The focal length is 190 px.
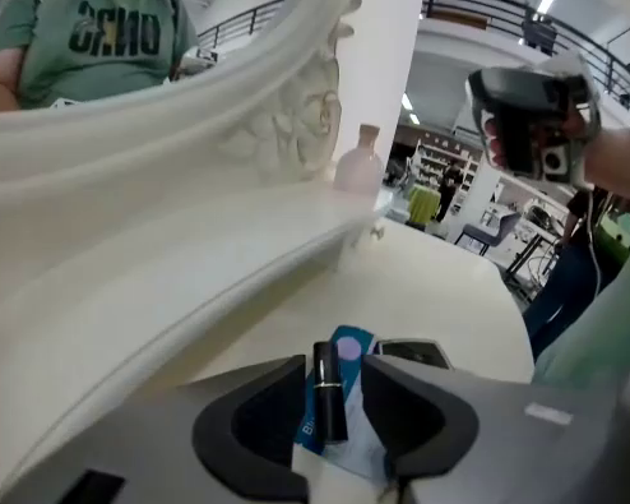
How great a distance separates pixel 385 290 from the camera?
23.8 cm

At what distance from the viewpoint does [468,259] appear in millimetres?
360

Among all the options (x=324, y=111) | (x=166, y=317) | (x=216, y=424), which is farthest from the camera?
(x=324, y=111)

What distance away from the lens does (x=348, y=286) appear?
235 millimetres

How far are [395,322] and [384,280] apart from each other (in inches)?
2.94

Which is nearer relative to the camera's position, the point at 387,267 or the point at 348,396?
the point at 348,396

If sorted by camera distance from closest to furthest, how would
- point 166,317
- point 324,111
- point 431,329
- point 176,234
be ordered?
point 166,317, point 176,234, point 431,329, point 324,111

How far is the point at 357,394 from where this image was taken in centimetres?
12.4

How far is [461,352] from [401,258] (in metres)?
0.185

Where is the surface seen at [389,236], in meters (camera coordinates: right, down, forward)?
(0.156, -0.033, 0.386)

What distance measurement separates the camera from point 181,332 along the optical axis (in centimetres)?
6.6

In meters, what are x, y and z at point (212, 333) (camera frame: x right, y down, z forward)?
(-0.093, 0.072, 0.155)

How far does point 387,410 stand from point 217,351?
137mm

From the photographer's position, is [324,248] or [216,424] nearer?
[216,424]

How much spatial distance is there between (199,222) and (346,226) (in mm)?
122

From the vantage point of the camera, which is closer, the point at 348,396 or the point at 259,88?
the point at 348,396

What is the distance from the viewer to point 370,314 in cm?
19.9

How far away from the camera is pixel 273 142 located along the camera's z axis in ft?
0.704

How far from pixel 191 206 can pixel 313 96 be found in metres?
0.210

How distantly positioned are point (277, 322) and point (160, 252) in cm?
11.7

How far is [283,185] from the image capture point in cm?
26.1

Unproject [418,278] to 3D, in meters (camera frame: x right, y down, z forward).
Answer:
(0.160, 0.040, 0.270)

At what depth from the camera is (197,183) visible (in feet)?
0.528
